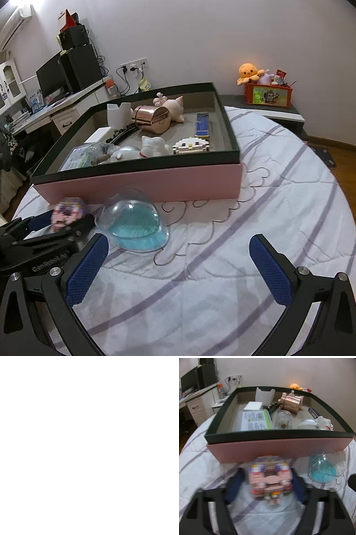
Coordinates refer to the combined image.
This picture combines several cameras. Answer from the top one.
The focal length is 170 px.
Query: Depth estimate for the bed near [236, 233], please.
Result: About 13.9 cm
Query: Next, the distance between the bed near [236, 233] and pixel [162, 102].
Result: About 24.8 cm
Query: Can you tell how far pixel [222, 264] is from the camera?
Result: About 12.2 cm
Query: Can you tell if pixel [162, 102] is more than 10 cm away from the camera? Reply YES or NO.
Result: YES
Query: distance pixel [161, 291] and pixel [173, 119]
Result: About 26.2 cm
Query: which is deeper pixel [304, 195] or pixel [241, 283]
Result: Pixel [304, 195]
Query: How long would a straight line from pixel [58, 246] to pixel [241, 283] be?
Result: About 15.2 cm
